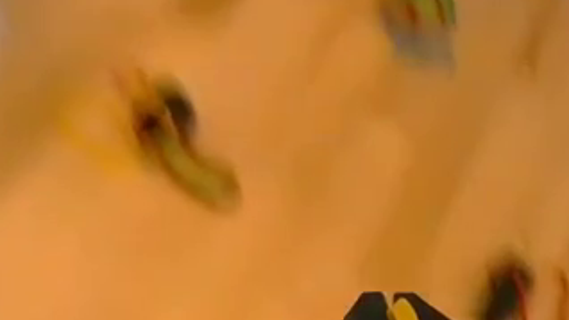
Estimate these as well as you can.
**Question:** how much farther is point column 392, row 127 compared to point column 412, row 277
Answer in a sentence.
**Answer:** It's 2.5 inches farther away.

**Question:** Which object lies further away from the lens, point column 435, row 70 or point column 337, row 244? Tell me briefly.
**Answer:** point column 435, row 70

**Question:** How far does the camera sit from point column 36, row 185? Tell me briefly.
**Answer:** Looks like 16.3 inches.

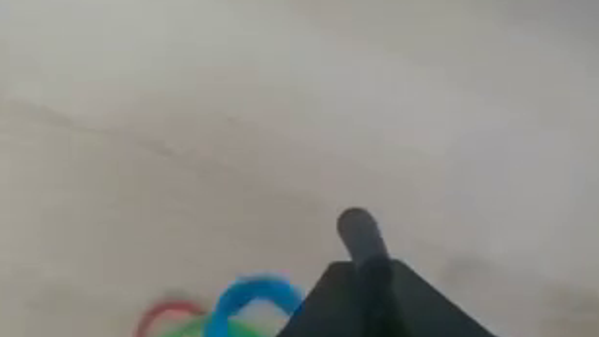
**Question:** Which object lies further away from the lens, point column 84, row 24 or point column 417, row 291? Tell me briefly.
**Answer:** point column 84, row 24

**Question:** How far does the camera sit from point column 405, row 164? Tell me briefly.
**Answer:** Looks like 7.7 inches.

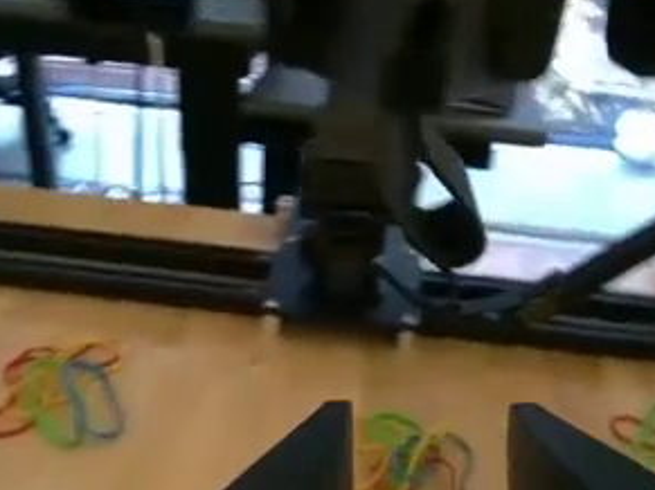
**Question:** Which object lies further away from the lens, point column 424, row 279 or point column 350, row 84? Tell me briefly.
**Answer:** point column 424, row 279

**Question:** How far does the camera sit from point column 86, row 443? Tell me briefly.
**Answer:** Looks like 17.9 inches.

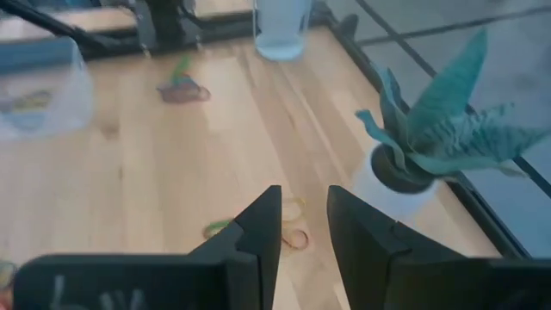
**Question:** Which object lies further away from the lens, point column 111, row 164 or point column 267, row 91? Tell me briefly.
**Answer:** point column 267, row 91

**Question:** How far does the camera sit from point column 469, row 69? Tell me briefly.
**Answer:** Looks like 11.9 inches.

